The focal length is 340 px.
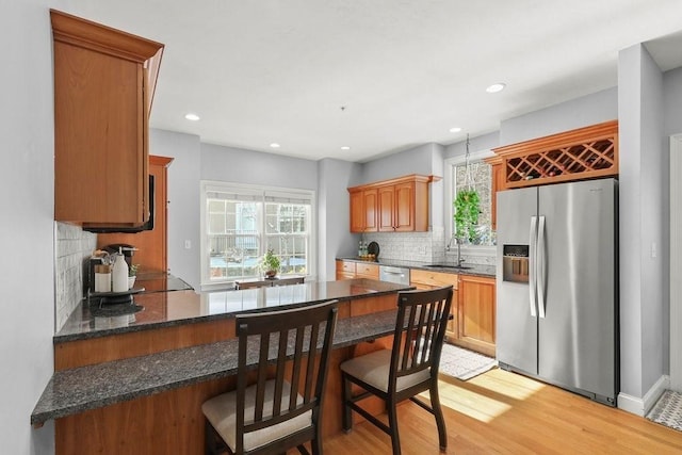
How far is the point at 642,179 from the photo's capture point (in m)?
2.55

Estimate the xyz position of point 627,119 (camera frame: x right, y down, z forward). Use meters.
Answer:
(2.18, -0.82, 2.61)

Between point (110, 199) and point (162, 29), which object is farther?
point (162, 29)

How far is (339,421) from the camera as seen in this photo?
2.27 metres

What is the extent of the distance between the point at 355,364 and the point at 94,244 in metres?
2.68

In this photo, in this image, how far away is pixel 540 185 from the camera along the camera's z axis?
3191mm

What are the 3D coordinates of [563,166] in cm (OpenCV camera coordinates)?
(205, -56, 315)

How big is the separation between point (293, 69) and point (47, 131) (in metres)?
1.97

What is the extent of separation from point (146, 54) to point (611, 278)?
11.0 ft

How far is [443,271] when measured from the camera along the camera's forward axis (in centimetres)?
412

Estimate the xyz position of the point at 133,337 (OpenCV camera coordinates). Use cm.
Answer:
(-95, 50, 157)

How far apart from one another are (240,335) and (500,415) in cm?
224

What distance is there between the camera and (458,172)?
5016 millimetres

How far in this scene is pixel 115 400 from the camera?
1.20 m

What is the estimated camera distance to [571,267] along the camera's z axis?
2.84 metres

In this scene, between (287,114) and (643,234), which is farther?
(287,114)

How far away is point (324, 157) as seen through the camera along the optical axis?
19.4ft

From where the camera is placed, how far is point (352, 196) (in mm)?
6195

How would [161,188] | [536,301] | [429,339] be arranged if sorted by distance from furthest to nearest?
[161,188] → [536,301] → [429,339]

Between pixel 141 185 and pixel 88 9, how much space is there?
1.39m

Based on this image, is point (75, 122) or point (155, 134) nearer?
point (75, 122)

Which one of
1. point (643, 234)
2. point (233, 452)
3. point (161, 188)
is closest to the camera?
point (233, 452)

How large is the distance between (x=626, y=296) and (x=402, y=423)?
1.94m
